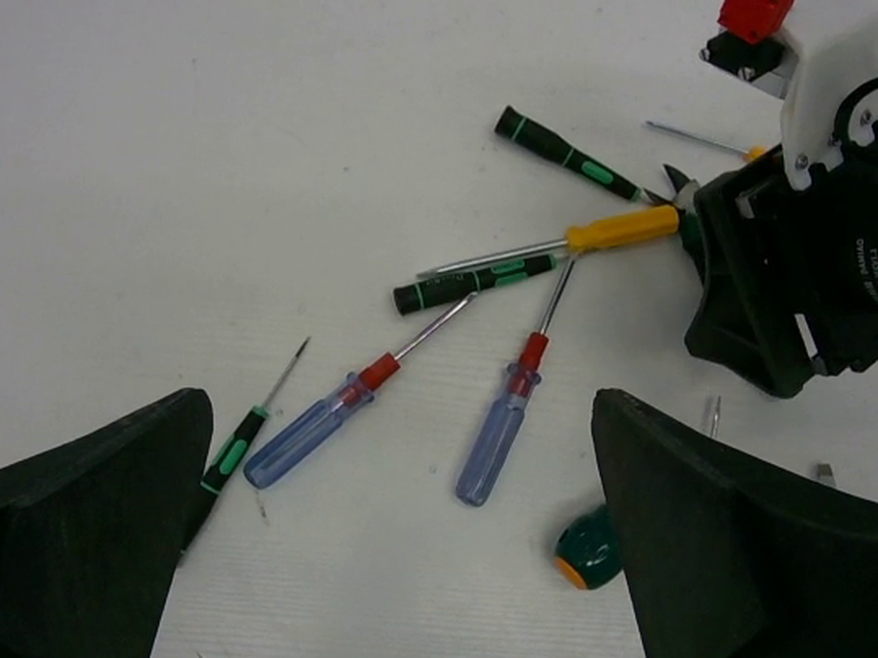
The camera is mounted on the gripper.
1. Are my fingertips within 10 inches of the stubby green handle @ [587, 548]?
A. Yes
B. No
A.
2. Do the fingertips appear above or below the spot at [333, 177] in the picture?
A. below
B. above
A.
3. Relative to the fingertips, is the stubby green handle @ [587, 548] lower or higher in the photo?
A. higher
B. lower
B.
